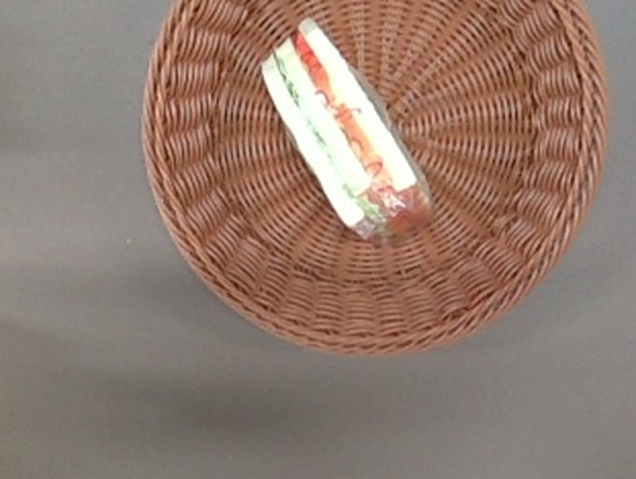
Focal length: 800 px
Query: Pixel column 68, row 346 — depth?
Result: 61.3 centimeters
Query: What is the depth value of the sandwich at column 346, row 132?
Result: 47.3 centimeters
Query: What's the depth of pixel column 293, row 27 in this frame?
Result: 54.5 centimeters
